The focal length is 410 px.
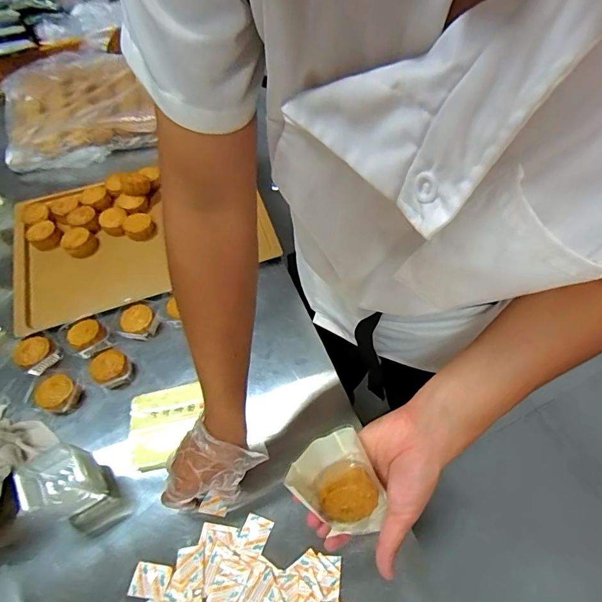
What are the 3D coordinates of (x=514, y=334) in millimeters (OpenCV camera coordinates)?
(179, 28, 317)

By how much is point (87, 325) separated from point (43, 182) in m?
0.448

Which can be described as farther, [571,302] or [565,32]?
[571,302]

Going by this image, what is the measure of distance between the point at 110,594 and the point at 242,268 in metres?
0.419

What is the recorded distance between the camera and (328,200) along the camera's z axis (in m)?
0.358

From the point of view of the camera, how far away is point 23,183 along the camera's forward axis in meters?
0.951

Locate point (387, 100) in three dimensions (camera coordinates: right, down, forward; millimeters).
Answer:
(44, -96, 201)

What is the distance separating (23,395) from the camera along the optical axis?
0.662m

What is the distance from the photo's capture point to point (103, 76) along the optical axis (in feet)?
3.537

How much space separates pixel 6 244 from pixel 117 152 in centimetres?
27.9

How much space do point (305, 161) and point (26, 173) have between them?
0.823m

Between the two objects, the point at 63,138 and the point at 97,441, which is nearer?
the point at 97,441

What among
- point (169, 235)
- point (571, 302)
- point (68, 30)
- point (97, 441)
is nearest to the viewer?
point (571, 302)

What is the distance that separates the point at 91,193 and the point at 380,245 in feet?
2.367

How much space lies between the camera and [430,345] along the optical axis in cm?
51.5

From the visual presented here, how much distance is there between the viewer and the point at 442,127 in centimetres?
17.8

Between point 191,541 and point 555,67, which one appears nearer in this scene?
point 555,67

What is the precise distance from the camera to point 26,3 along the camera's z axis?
1.216 meters

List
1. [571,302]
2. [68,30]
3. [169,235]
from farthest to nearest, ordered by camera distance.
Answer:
[68,30], [169,235], [571,302]

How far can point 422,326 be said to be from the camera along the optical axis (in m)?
0.473

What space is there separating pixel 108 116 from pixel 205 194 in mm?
701

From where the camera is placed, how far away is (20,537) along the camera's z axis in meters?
0.551

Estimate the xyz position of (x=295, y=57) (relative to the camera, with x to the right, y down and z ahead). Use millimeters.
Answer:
(0, -135, 243)
